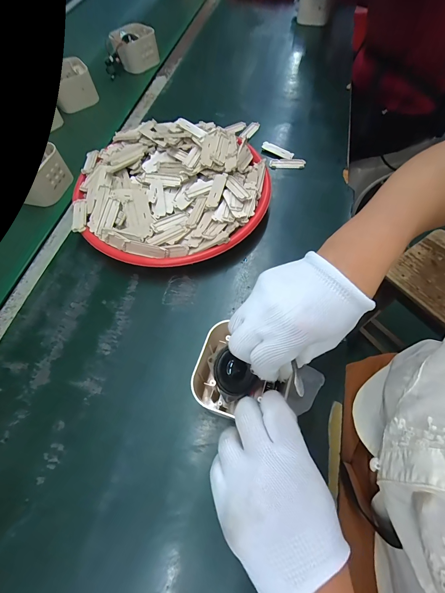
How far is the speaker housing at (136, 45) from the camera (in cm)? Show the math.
Opposite edges: (109, 51), (158, 51)
Real size: about 11.6 cm
Size in the image = 158 - 109 = 49 px
Focal length: about 280 px
Distance from the camera = focal length * real size / size in the image = 280 * 11.6 / 49 = 66.3 cm
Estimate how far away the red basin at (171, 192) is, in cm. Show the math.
Opposite edges: (73, 192), (270, 192)
Real size: about 30.4 cm
Size in the image = 270 - 73 = 197 px
Distance from the camera = focal length * real size / size in the image = 280 * 30.4 / 197 = 43.2 cm
